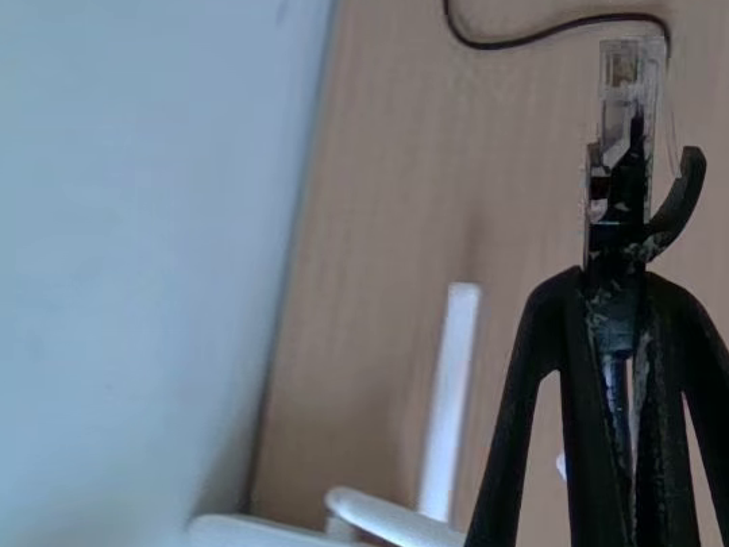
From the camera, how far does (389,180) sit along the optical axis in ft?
1.571

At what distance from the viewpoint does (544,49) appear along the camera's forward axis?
1.438 feet

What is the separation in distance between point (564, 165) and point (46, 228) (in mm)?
231

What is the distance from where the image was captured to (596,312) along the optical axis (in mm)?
119

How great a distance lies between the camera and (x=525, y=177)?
426 millimetres

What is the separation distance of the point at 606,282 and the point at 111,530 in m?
0.371

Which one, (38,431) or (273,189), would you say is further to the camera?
(273,189)

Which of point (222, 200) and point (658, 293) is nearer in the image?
point (658, 293)

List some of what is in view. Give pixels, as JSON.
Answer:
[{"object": "ethernet cable", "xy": [632, 85]}]

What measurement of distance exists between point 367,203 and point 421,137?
0.151 feet

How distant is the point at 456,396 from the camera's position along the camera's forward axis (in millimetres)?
402

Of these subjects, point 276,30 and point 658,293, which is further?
point 276,30

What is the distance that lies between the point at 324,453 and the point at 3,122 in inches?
8.15

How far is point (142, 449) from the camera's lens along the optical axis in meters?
0.448

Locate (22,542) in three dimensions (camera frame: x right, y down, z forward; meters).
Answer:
(-0.145, 0.117, 0.405)

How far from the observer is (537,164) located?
42.3 cm

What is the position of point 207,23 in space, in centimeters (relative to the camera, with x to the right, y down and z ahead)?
(-7.5, -12.4, 47.2)

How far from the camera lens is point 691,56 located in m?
0.386
